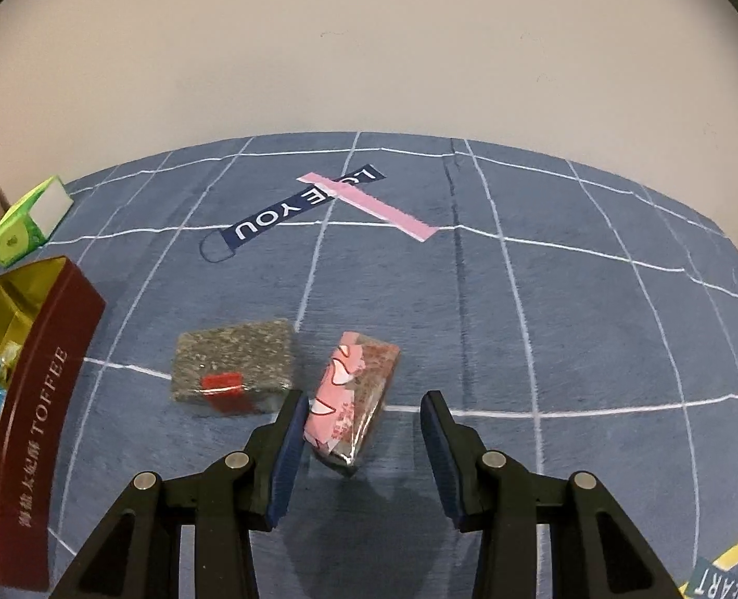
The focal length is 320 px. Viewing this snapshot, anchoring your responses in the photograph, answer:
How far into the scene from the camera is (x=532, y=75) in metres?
0.248

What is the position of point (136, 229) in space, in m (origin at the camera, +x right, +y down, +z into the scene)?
(-0.218, -0.070, 0.239)

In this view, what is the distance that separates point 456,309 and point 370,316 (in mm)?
48

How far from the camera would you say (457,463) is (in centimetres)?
7.5

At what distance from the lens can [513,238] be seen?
0.213 m

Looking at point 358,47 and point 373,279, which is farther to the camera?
point 358,47

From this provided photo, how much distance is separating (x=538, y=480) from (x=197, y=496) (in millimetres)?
90

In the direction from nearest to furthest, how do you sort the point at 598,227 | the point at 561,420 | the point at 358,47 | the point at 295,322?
the point at 561,420 < the point at 295,322 < the point at 598,227 < the point at 358,47

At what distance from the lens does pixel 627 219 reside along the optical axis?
242 mm

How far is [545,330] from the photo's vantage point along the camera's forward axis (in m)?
0.165

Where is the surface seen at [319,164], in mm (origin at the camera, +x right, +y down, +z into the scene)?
(-46, -129, 283)

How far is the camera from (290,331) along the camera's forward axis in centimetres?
14.2

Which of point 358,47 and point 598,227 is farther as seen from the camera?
point 358,47

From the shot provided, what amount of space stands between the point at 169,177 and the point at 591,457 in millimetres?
442

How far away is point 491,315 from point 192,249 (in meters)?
0.211

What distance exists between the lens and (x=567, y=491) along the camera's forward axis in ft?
0.198

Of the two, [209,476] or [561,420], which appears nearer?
[209,476]

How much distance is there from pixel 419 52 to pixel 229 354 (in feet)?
1.071

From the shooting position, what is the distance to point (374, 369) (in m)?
0.117

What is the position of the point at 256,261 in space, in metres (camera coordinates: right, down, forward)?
(-0.074, -0.026, 0.202)

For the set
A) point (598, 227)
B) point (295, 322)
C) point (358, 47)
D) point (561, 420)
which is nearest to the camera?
point (561, 420)

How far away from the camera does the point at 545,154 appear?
313 millimetres

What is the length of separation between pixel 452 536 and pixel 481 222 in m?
0.202
